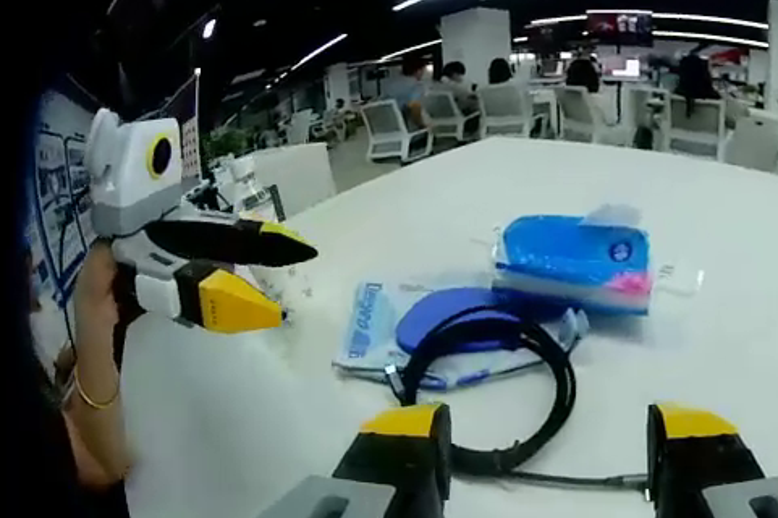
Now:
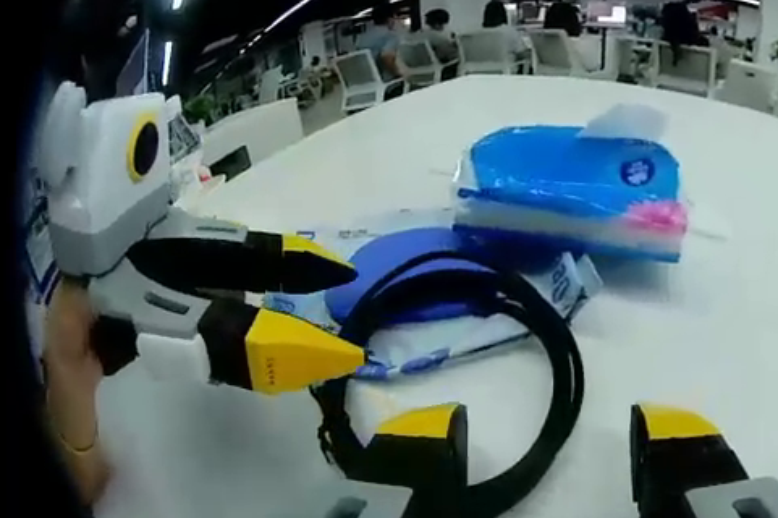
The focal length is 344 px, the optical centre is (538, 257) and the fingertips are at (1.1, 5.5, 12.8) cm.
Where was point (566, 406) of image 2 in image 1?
[562, 406]
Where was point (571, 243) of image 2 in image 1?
[572, 302]
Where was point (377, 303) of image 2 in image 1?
[437, 340]
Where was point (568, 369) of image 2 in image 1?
[566, 385]
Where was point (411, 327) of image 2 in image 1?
[460, 356]
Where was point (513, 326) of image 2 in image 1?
[531, 356]
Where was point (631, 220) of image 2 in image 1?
[613, 287]
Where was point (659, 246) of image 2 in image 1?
[632, 305]
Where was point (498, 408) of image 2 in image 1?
[519, 408]
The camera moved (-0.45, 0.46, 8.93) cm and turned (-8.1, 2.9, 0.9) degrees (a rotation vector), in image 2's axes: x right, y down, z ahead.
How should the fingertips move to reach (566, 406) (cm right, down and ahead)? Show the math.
Match in image 1: (562, 406)
Lens distortion: too large to triangulate
Depth ≈ 13.1 cm
Right of the camera ≈ 1.1 cm
Down from the camera ≈ 6.1 cm
From the fingertips = (right, down, depth) - fingertips = (1.1, 6.1, 13.1) - (1.1, 5.5, 12.8) = (0.0, 0.6, 0.3) cm
Would closing now pinch that exact spot? yes
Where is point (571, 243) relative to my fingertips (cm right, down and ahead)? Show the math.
Match in image 1: (572, 302)
Lens distortion: small
Without the rotation = (572, 302) rotated by (8.1, -2.9, -0.9) degrees = (555, 253)
Shift in x = 555 - 571 = -16 px
Pixels from centre = 555 - 538 = 17 px
Depth = (focal length * move right - pixels from centre * move ahead) / shift = (344 * (-0.45) - 17 * 8.93) / (-16) = (-154.8 - 151.81) / (-16) = -306.61 / (-16) = 19.2 cm
Right of the camera = (x - centre x) * depth / focal length = (571 - 538) * 19.2 / 344 = 1.8 cm
Down from the camera = (y - centre y) * depth / focal length = (243 - 257) * 19.2 / 344 = -0.8 cm
From the fingertips = (right, down, depth) - fingertips = (1.8, -0.8, 19.2) - (1.1, 5.5, 12.8) = (0.7, -6.3, 6.4) cm
Would closing now pinch that exact spot? no
